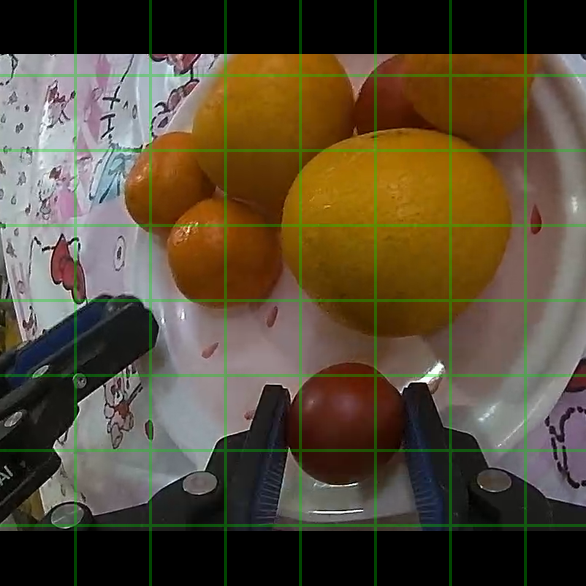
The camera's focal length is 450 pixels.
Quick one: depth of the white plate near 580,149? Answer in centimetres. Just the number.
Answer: 9.5
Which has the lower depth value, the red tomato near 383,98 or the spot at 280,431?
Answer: spot at 280,431
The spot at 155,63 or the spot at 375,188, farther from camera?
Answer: spot at 155,63
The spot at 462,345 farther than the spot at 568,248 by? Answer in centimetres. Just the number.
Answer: 2.9
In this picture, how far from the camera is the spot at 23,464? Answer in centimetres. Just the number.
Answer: 9.9
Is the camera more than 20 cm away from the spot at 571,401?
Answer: no
